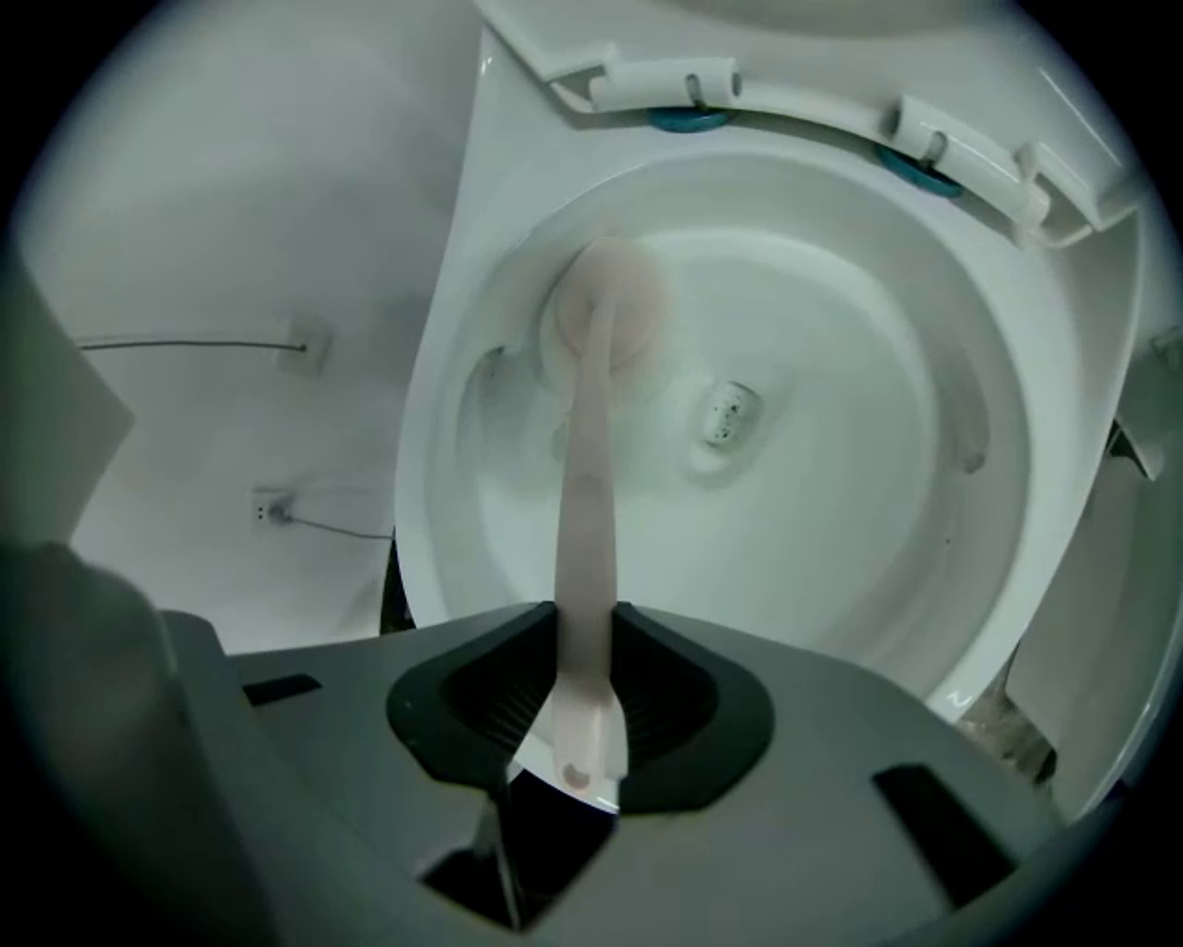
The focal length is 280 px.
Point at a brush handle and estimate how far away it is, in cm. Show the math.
Position in the image: (585, 563)
Edge pixels: (559, 545), (615, 545)
Size in pixels = 615 − 559 = 56 px
Actual size ≈ 2.2 cm
Depth = focal length × actual size / size in pixels = 280 × 2.2 / 56 = 11.0 cm
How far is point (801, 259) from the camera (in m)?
0.131
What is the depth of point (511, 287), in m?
0.166
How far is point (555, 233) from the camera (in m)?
0.150
